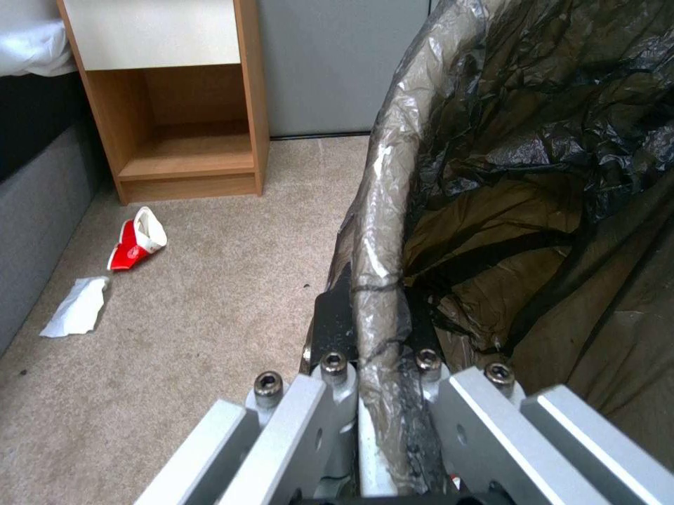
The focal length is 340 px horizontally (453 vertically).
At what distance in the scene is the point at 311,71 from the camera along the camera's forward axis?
1131mm

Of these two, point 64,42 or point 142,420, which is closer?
point 142,420

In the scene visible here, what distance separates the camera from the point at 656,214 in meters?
0.19

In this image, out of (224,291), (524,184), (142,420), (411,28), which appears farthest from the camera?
(411,28)

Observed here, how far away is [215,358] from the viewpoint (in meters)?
0.62

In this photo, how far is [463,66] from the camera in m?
0.12

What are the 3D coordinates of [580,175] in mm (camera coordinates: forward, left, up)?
(205, -147, 36)

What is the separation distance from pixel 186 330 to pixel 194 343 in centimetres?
3.5

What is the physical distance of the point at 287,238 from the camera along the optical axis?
849 millimetres

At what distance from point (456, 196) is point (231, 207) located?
32.39 inches

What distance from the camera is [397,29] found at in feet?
3.54

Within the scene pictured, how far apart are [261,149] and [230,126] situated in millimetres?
195

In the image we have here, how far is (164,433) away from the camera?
1.705ft

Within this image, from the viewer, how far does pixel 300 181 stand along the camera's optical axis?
1.03 meters

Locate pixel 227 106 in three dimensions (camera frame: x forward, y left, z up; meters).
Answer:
(1.144, 0.362, 0.376)

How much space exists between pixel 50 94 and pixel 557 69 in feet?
3.12

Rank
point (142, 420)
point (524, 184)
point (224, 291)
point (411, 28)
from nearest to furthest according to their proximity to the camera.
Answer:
point (524, 184) → point (142, 420) → point (224, 291) → point (411, 28)

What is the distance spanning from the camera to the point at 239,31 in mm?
789

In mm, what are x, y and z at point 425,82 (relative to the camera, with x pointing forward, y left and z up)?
(114, -30, 44)

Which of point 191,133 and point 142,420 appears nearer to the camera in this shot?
point 142,420

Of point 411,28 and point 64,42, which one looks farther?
point 411,28

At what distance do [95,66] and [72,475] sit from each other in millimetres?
659

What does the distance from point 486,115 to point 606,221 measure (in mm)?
105
